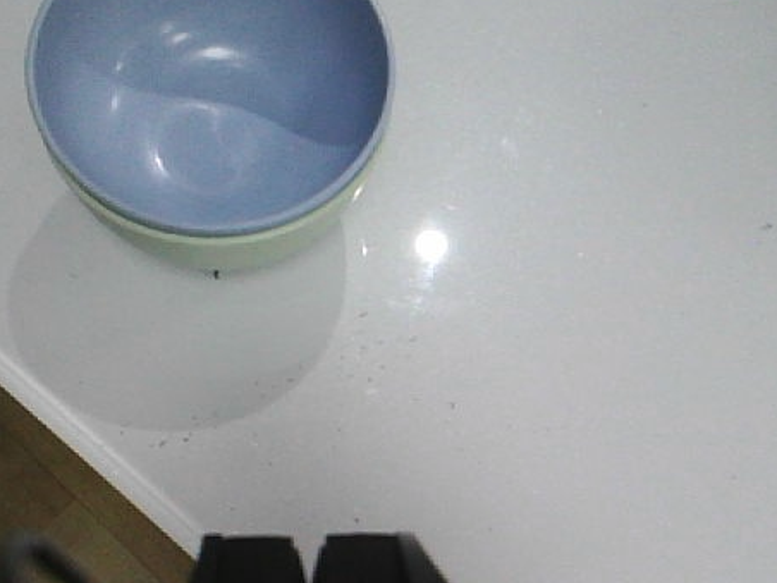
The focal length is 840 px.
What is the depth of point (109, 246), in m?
0.363
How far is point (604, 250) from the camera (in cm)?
36.8
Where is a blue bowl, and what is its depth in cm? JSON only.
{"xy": [205, 105], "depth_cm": 37.0}
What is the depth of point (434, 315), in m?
0.354
